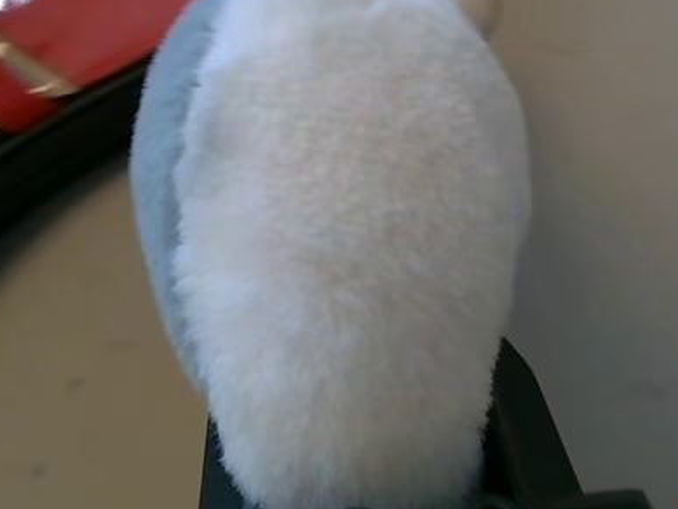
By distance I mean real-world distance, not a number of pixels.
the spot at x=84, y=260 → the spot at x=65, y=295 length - 12 millimetres
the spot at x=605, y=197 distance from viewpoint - 190 millimetres
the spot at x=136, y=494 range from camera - 202 millimetres
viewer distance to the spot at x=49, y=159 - 202 millimetres
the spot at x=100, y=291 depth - 208 millimetres
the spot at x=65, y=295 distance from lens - 209 millimetres
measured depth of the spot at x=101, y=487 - 203 millimetres
